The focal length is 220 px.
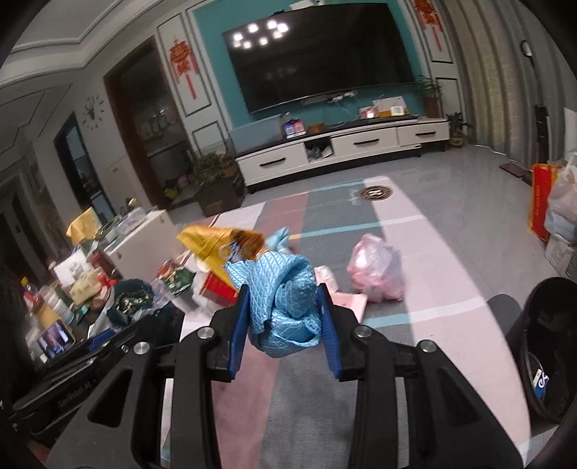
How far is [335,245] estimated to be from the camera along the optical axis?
0.384m

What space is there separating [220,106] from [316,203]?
6.419 ft

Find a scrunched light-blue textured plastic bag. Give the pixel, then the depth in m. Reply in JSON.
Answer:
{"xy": [287, 299], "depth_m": 0.105}

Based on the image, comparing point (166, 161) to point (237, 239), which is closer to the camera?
point (237, 239)

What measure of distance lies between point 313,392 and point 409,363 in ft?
0.557

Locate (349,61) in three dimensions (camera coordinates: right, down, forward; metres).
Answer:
(0.589, -1.611, 1.548)

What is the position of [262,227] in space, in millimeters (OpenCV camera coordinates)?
(-55, -16, 519)

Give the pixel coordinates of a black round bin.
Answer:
(545,346)

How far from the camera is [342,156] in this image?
182.5cm

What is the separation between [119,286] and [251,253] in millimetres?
202

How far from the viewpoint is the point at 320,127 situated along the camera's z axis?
1.772 meters

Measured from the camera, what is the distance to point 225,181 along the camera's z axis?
1.897 meters

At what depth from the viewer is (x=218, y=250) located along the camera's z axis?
0.923 ft

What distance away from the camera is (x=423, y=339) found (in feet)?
0.627

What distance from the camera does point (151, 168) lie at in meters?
2.633

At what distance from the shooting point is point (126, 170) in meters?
2.281

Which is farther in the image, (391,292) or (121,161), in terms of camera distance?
(121,161)

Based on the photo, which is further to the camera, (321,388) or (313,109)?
(313,109)

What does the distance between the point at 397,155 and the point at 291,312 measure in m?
2.128

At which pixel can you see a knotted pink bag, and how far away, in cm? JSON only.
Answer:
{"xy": [377, 269], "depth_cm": 23.8}
